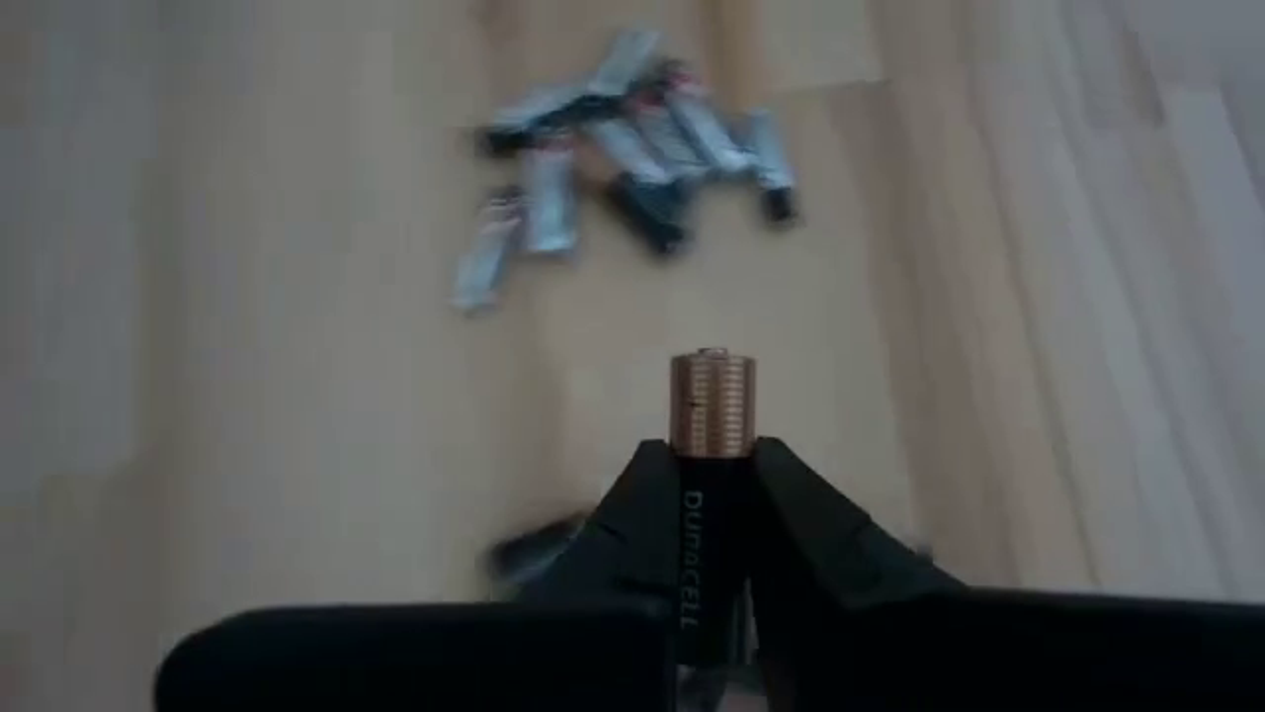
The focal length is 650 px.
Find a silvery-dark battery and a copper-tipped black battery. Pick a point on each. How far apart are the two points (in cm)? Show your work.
Silvery-dark battery: at (550, 157), depth ≈ 22.5 cm
Copper-tipped black battery: at (714, 374), depth ≈ 9.7 cm
Difference in the image plane ≈ 8.4 cm
Depth difference = 22.5 - 9.7 = 12.8 cm
Straight-line distance = sqrt(difference in the image plane^2 + depth difference^2) = sqrt(8.4^2 + 12.8^2) = 15.3 cm
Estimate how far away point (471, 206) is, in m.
0.228
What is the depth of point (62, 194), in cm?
23.1
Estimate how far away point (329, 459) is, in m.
0.211
